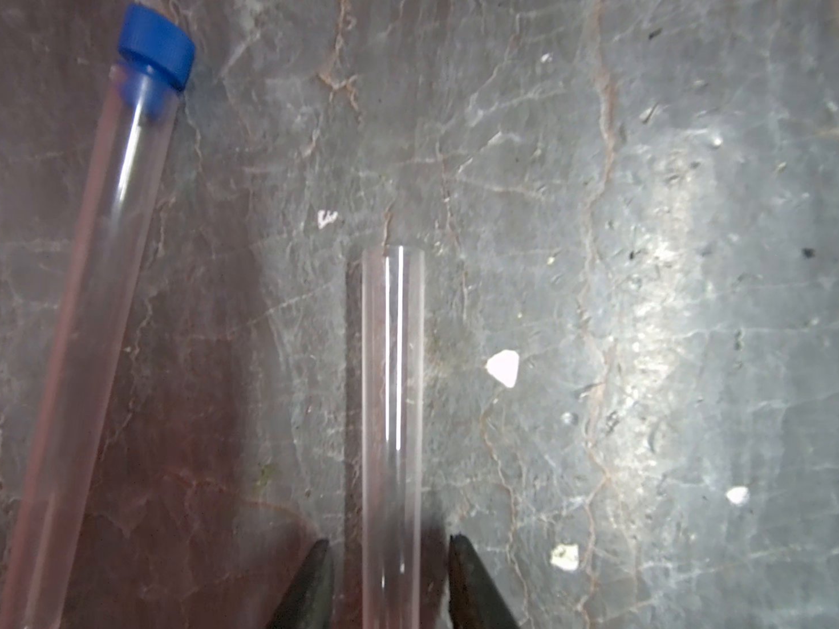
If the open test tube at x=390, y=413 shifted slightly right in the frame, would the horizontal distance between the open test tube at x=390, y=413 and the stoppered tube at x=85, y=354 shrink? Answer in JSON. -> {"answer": "no"}
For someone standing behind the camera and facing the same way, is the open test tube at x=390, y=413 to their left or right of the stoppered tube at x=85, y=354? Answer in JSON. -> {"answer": "right"}
